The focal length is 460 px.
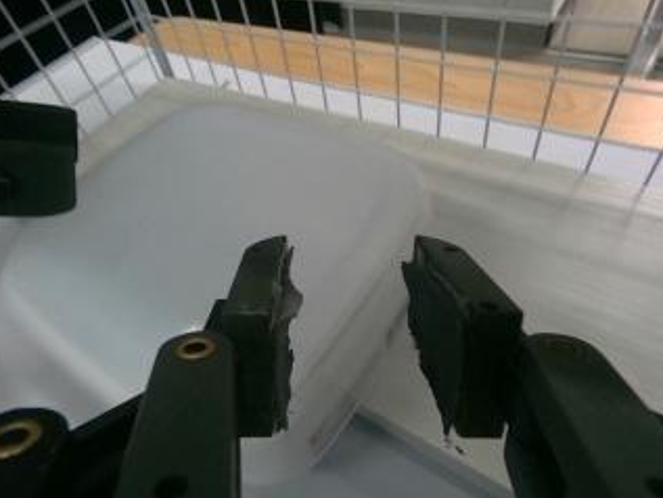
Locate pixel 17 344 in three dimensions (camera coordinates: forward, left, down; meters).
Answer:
(0.226, 0.161, 0.049)

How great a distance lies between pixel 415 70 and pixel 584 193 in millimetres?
228

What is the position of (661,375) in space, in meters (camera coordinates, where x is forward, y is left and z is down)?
(0.158, -0.112, 0.043)

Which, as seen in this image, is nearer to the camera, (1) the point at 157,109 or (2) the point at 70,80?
(1) the point at 157,109

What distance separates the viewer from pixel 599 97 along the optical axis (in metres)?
0.313

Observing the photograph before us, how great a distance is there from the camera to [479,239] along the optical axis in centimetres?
20.6

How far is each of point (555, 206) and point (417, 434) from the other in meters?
0.125

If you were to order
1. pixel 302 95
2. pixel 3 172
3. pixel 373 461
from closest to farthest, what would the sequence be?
1. pixel 3 172
2. pixel 373 461
3. pixel 302 95

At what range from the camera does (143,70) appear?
0.393 metres

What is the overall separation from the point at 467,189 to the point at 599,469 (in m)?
0.195

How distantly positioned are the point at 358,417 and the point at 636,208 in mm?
153

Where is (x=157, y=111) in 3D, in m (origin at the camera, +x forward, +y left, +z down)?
(0.336, 0.131, -0.103)

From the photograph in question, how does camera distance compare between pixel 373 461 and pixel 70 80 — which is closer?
pixel 373 461

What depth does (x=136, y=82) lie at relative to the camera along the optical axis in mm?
380

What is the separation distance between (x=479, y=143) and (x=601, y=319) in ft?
0.429

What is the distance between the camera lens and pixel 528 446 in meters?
0.065

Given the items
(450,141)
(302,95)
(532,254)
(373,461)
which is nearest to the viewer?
(373,461)

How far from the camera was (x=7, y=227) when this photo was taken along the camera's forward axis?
0.287m

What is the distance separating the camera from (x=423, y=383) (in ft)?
0.549

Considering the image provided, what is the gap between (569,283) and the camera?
0.186m

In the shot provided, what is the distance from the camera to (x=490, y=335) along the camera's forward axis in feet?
0.227

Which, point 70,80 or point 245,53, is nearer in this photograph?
point 70,80
